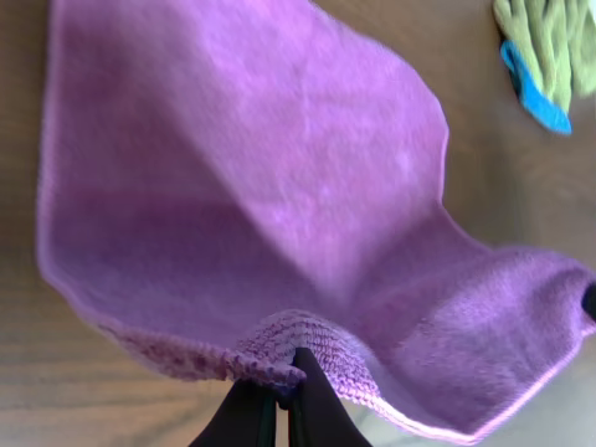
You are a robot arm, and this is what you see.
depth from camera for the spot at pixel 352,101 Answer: 0.284 metres.
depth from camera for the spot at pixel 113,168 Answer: 0.173 metres.
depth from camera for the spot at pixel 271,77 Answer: 0.238 metres.
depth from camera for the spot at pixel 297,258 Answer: 0.239 metres.
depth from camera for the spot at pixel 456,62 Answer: 0.408 metres.
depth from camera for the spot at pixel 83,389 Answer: 0.160 metres.
